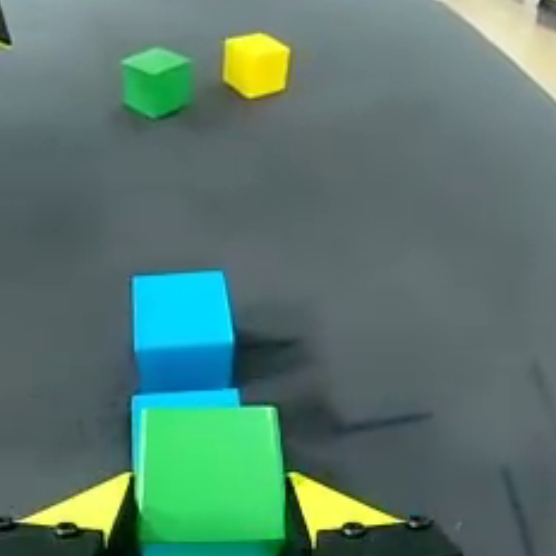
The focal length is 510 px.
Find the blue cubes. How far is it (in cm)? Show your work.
Location: (183, 322)
Edges: (132, 336), (232, 330)
Apparent size = sqrt((232 - 132)^2 + (336 - 330)^2) = 100 px
True size ≈ 3.0 cm
Distance from the camera = focal length * true size / apparent size = 510 * 3.0 / 100 = 15.3 cm
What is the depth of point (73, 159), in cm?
25.4
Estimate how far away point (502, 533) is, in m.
0.138
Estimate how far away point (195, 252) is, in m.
0.213
